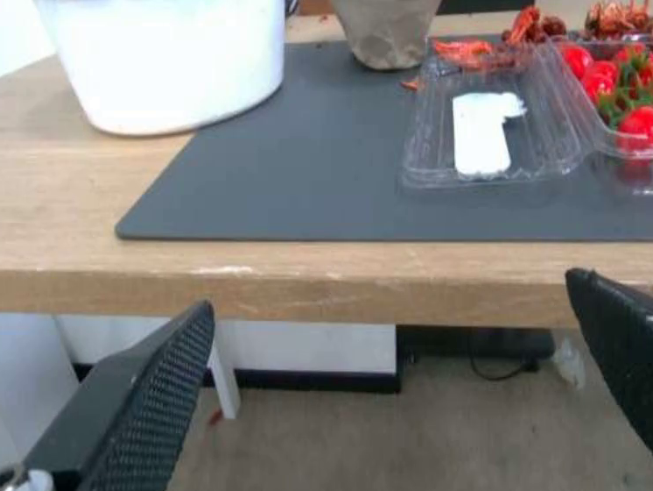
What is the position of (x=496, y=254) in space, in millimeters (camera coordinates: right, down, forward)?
(84, 3, 207)

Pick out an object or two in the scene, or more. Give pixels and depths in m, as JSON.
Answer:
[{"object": "large white bowl", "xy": [164, 47], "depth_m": 0.331}, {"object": "small beige bowl", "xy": [388, 8], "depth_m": 0.382}]

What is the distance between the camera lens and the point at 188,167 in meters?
0.314

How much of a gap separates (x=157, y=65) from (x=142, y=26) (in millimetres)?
23

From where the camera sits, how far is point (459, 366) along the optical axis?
3.775 feet

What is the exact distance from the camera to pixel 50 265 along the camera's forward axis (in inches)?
9.59

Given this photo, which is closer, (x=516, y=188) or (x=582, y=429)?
(x=516, y=188)

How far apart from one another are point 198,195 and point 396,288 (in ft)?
0.473

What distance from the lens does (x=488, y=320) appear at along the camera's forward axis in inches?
7.90

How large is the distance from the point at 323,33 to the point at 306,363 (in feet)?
2.284

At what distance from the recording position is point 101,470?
71mm

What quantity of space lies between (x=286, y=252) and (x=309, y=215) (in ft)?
0.096

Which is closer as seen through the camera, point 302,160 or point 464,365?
point 302,160

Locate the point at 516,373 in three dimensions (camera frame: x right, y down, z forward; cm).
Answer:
(51.3, 25.8, 111.6)

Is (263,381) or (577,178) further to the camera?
(263,381)

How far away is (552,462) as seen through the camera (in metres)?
0.926

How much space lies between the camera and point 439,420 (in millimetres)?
1032

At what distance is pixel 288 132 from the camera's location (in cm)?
34.4
